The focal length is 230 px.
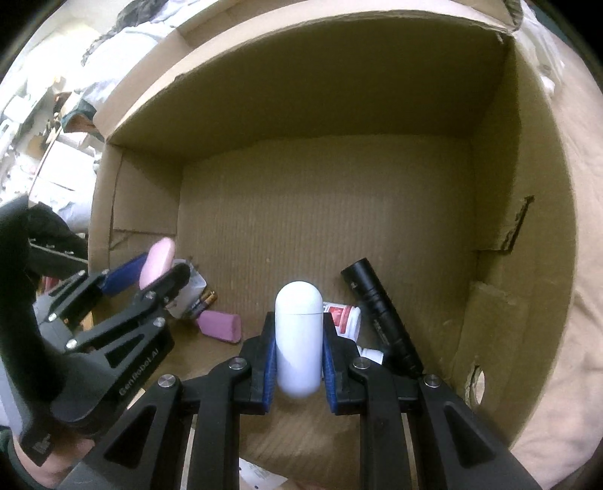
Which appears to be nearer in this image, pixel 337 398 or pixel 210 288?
pixel 337 398

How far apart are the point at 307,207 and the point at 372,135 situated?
73mm

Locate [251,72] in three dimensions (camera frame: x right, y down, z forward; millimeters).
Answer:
(-24, -91, 83)

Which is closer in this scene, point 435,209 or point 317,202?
point 435,209

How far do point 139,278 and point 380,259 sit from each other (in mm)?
187

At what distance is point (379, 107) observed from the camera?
0.11m

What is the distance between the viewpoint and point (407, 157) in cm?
13.4

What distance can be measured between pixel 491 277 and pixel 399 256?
0.06 m

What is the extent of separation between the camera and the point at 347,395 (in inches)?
2.58

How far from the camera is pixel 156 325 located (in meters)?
0.10

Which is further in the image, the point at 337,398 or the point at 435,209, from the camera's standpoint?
the point at 435,209

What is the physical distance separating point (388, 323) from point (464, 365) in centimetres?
5.8

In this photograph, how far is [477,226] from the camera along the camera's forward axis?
0.365 feet

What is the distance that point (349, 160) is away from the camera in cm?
15.1

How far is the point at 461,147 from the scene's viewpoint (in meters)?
0.12

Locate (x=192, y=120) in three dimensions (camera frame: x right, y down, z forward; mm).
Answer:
(-75, -98, 127)

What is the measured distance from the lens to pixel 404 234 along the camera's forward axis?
138 millimetres
